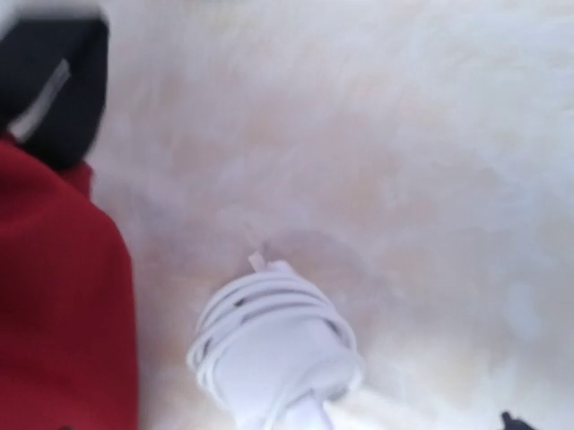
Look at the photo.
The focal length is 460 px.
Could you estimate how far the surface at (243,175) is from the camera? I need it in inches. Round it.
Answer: 9
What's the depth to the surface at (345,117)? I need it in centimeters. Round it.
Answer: 22
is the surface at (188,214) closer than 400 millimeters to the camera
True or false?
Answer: true
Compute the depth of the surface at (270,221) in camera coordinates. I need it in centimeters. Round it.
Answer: 21
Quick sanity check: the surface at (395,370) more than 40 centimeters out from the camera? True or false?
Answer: false
